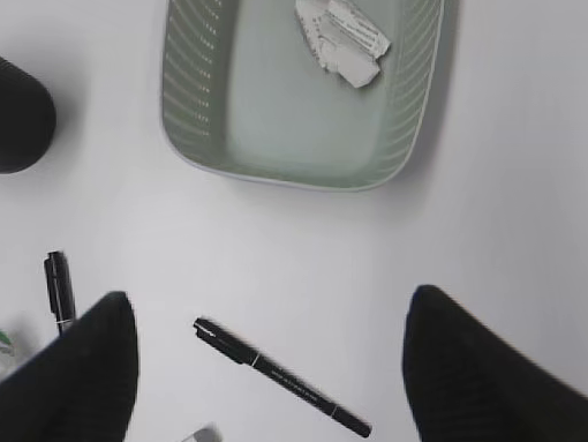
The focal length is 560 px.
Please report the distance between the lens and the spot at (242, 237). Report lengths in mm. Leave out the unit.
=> 398
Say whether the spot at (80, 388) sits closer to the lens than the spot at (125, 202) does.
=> yes
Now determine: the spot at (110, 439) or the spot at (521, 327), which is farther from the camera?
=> spot at (521, 327)
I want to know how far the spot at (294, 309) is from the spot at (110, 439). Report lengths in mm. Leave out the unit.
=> 294
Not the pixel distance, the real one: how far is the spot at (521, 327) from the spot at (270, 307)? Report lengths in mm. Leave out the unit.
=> 170
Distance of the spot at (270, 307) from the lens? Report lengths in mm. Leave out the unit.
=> 395
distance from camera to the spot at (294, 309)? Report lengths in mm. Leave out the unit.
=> 395
